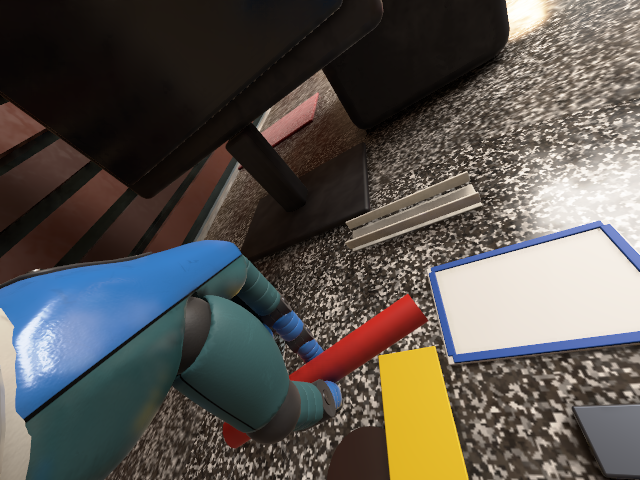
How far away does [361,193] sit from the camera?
515 mm

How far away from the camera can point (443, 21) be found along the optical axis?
1.665ft

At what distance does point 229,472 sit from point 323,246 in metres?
0.353

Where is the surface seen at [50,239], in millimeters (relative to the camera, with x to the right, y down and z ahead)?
(-599, -1, 589)

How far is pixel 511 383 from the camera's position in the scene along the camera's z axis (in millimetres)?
233

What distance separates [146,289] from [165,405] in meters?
0.573

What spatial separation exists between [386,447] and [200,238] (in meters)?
0.881

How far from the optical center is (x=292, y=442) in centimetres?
31.3

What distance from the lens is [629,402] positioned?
191 millimetres

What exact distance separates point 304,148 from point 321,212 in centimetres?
43.0

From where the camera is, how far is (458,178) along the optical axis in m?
0.383

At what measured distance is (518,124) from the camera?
0.412m

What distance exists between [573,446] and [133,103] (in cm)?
68.7

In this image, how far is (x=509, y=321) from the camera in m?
0.260

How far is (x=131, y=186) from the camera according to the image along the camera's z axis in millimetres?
618

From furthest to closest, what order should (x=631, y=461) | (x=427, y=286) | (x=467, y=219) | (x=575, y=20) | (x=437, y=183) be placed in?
(x=575, y=20)
(x=437, y=183)
(x=467, y=219)
(x=427, y=286)
(x=631, y=461)

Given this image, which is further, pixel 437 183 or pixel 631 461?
pixel 437 183

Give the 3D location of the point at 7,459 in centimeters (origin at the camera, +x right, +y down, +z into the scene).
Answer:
(-4.4, 3.1, 3.7)

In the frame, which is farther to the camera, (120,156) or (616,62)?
(120,156)

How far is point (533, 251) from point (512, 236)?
3.1cm

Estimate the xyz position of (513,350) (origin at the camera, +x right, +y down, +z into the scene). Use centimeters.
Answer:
(17.7, 10.1, 24.3)

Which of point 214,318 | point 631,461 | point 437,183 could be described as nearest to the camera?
point 214,318
